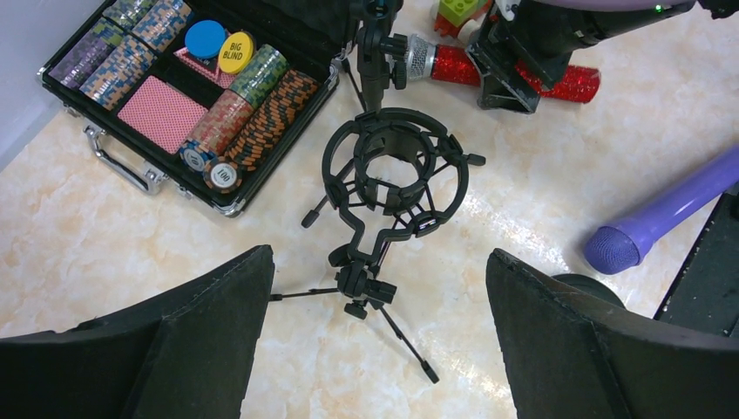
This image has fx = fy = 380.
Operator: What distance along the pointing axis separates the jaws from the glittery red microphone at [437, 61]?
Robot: about 31.5 cm
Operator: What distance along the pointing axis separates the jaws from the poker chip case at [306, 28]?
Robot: about 35.4 cm
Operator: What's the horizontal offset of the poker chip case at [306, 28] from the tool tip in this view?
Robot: 8.0 cm left
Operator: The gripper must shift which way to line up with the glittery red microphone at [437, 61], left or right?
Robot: right
